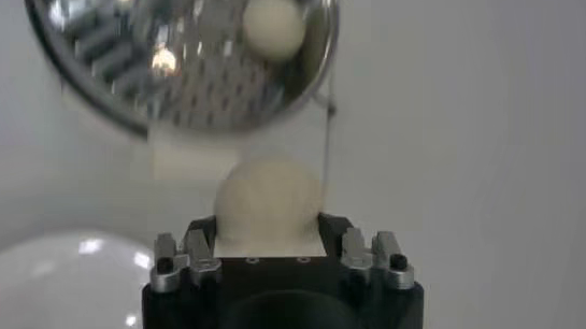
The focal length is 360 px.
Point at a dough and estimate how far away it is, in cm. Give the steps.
Position in the image: (273, 17)
Opposite edges: (244, 34), (303, 19)
Size in pixels = sqrt((303 - 244)^2 + (34 - 19)^2) = 61 px
Physical size ≈ 6.5 cm
Distance = focal length * physical size / size in pixels = 360 * 6.5 / 61 = 38.4 cm
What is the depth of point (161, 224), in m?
0.475
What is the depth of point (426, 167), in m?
0.493
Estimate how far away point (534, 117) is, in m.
0.418
